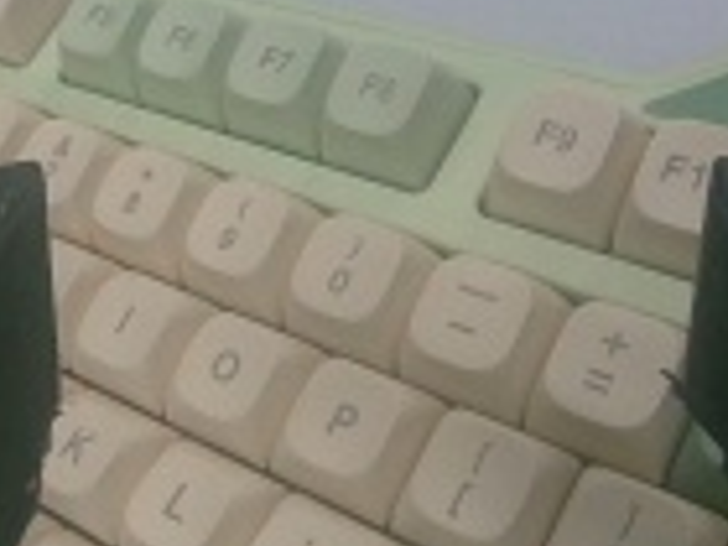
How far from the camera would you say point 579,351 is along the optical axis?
138 mm

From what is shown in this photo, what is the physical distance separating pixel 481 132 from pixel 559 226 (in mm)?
23

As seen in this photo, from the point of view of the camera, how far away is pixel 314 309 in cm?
15.3

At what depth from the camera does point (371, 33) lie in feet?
0.585

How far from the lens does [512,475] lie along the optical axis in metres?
0.135

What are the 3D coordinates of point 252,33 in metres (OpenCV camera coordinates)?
(-0.018, -0.038, 0.177)

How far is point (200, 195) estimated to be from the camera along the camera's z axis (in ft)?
0.555

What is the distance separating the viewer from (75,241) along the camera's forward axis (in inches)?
6.97

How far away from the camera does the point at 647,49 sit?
0.207 m

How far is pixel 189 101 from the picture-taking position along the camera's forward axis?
0.181 meters

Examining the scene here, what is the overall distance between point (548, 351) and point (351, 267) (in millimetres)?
29

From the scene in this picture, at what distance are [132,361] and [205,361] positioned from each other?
11mm

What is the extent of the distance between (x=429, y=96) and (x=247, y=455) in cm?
5.7

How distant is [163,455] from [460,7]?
0.117 m

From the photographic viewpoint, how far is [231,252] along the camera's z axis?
0.161m

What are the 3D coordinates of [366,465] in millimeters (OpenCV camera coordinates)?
(0, 24, 141)

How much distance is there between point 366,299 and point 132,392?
0.121 feet

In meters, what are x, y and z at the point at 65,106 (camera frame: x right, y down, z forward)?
(-0.053, -0.029, 0.195)
